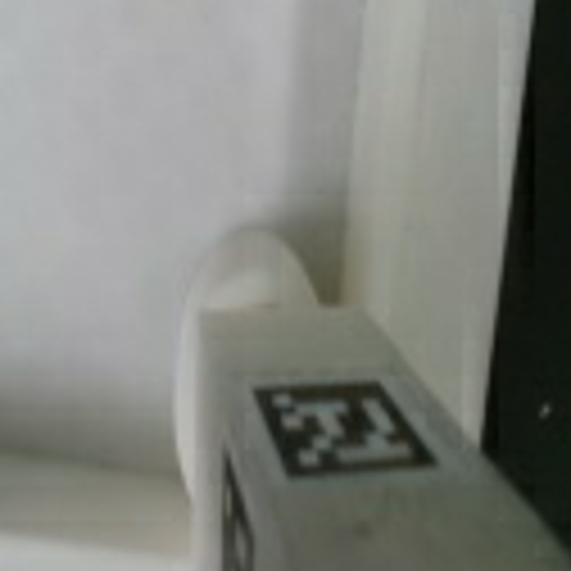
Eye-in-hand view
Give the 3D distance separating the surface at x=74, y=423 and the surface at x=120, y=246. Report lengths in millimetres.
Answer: 25
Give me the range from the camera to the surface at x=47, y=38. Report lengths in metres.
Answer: 0.154
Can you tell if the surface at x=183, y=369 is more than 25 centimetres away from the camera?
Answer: No.
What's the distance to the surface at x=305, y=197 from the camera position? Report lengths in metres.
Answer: 0.164
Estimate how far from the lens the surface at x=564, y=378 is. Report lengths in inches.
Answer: 7.0
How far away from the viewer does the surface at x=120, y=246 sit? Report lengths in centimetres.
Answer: 16.1
